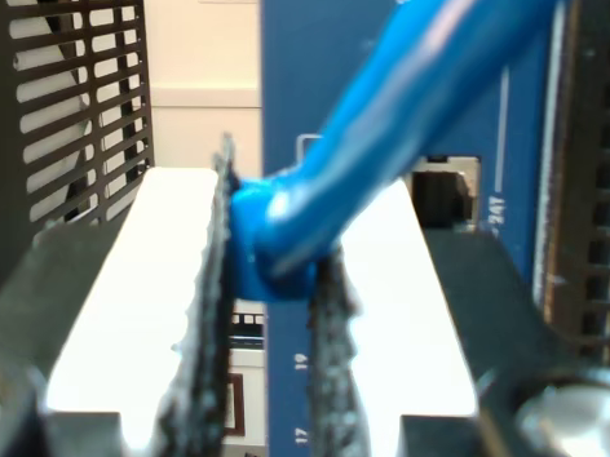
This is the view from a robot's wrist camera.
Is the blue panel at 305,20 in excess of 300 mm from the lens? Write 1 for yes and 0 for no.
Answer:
0
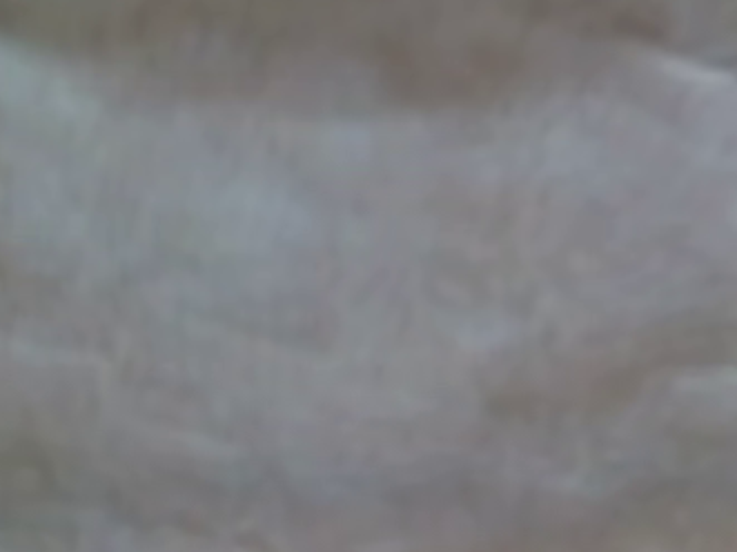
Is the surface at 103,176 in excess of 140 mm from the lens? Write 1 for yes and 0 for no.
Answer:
1
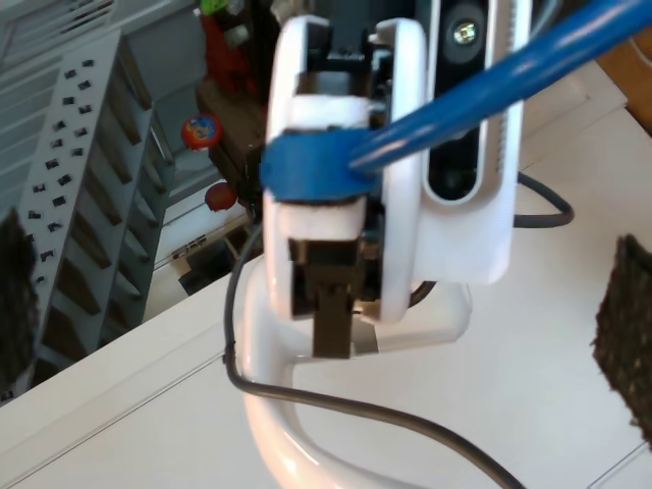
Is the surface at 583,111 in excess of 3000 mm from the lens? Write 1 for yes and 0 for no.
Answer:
0
